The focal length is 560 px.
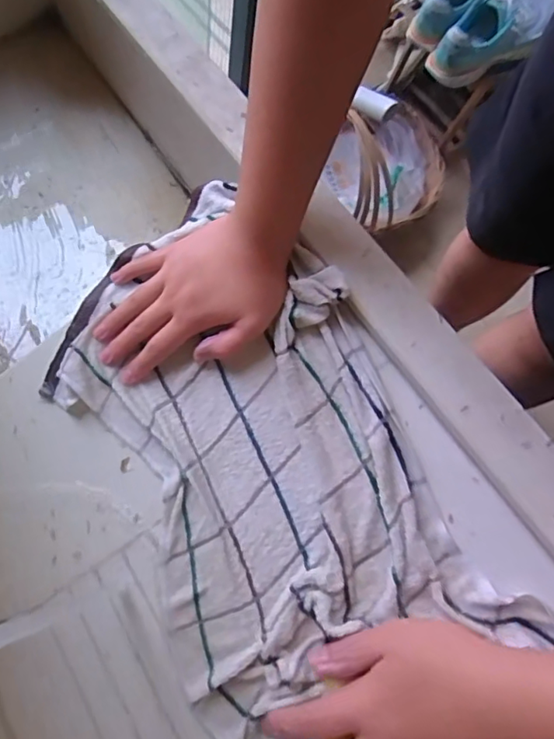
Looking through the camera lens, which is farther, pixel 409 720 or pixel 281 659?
pixel 281 659

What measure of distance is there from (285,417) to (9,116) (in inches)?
23.16

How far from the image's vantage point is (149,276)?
502 millimetres

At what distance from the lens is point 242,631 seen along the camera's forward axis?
487mm

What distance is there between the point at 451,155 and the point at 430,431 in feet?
4.07

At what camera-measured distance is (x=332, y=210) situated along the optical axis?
0.48m

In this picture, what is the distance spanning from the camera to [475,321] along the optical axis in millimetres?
1098

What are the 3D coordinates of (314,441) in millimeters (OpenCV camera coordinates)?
(23, 50, 482)

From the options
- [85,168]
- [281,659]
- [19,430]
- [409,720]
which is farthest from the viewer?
[85,168]

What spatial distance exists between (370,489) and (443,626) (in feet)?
0.31

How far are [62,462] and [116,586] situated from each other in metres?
0.11

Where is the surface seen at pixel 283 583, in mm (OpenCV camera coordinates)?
(-4, 157, 485)

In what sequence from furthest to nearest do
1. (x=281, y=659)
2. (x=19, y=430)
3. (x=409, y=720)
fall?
(x=19, y=430)
(x=281, y=659)
(x=409, y=720)

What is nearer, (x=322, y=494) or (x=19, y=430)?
(x=322, y=494)

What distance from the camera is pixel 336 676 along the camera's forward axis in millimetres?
459

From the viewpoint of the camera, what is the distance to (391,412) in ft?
1.55

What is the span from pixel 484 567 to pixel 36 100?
749 mm

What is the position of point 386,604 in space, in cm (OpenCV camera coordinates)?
(7.0, 15.9, 46.9)

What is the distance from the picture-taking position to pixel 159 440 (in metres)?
0.51

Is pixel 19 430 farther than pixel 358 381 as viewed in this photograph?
Yes

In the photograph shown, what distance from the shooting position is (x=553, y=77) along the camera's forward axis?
0.57m

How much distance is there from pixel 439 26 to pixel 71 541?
1119 mm

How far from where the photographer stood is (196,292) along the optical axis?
18.17 inches
